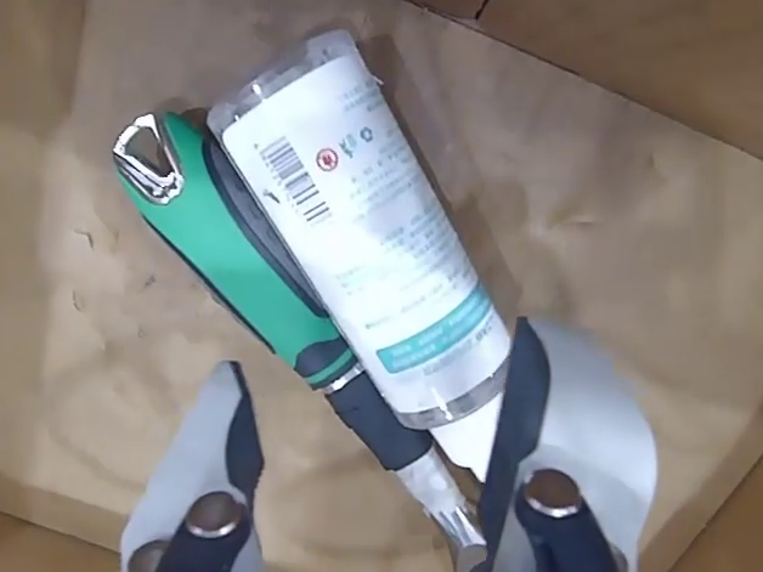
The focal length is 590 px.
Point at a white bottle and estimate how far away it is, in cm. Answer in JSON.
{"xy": [312, 136], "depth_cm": 12.9}
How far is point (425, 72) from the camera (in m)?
0.16
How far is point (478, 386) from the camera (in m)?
0.15
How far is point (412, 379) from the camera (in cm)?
15.1
